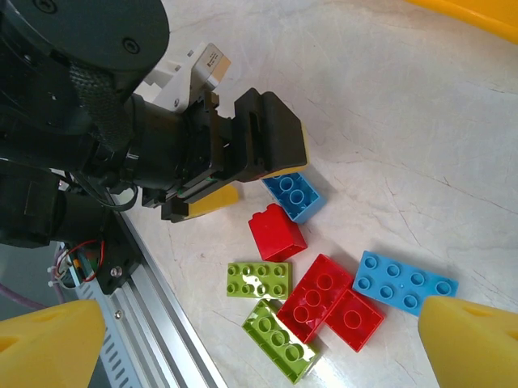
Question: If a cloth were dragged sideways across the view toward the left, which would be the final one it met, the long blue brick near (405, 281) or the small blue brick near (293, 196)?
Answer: The small blue brick.

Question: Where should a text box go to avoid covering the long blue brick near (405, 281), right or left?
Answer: Left.

